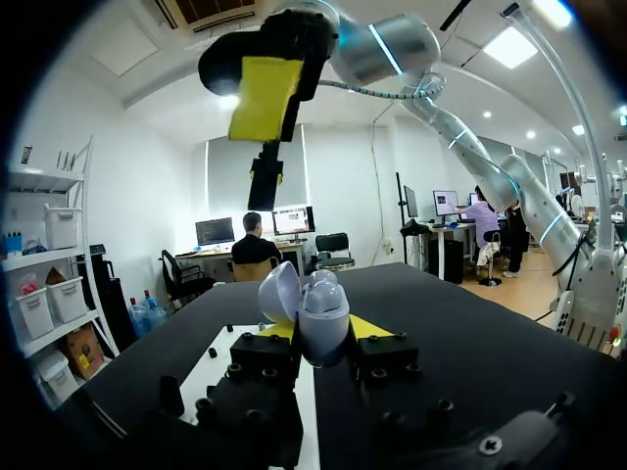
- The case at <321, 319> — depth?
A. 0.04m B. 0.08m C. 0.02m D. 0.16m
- B
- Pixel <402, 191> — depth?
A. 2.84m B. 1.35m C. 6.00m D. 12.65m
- A
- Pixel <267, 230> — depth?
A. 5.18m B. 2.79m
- B
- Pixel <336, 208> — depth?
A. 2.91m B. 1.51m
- A
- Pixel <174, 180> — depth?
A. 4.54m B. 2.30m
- B
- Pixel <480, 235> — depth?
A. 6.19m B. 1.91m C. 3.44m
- B
